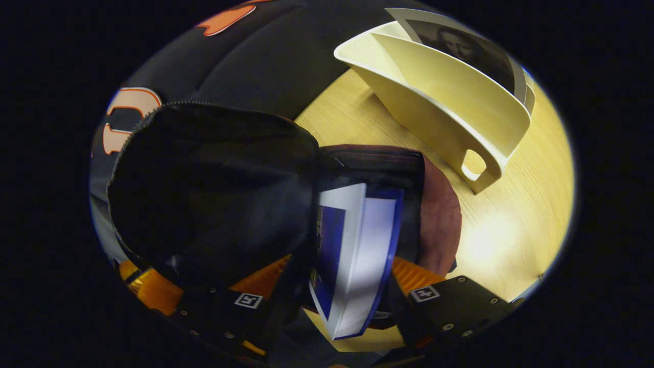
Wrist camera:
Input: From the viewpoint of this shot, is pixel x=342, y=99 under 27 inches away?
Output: yes
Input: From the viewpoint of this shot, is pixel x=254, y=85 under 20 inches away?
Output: yes
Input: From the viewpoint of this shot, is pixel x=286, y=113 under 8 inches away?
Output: no
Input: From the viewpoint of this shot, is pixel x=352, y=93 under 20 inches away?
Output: yes
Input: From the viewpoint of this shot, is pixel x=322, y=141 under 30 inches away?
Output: yes
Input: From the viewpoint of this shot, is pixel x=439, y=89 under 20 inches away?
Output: yes
